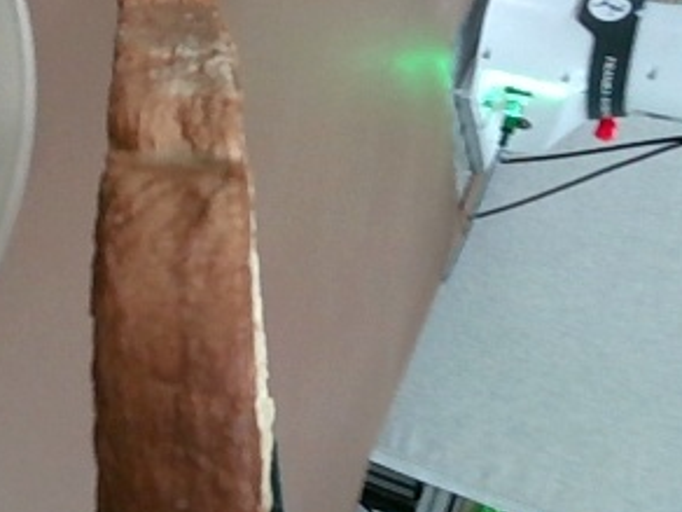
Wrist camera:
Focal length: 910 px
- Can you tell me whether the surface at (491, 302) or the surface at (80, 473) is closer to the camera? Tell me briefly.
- The surface at (80, 473), by the look of it.
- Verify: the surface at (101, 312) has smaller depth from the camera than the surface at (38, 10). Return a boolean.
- true
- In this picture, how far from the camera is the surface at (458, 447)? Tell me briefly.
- The camera is 1149 mm from the surface at (458, 447).
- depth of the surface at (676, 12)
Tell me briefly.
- Depth: 825 mm.
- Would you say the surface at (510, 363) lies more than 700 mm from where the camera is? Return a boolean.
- true
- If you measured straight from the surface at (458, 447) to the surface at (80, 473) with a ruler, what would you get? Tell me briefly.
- approx 775 mm
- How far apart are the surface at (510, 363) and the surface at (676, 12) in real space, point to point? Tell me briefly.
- Around 511 mm, point to point.
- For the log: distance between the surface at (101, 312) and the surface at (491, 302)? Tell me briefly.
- I'd say 1147 mm.
